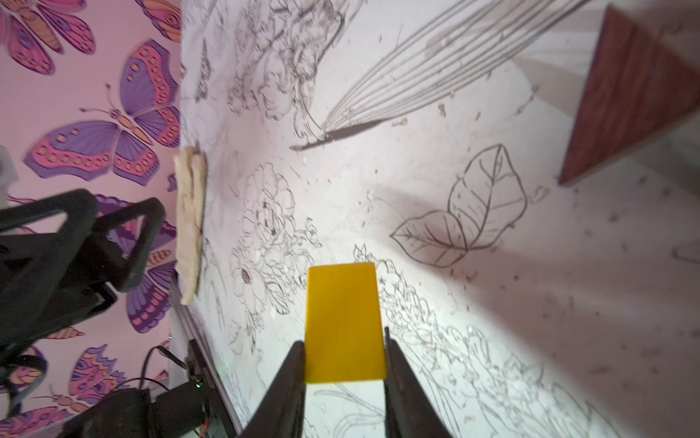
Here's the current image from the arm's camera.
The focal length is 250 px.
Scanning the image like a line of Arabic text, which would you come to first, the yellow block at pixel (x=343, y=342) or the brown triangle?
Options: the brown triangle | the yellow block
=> the brown triangle
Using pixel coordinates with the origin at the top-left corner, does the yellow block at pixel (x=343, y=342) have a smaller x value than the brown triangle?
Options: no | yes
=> yes
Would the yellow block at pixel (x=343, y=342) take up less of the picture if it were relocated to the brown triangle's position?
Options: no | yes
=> no
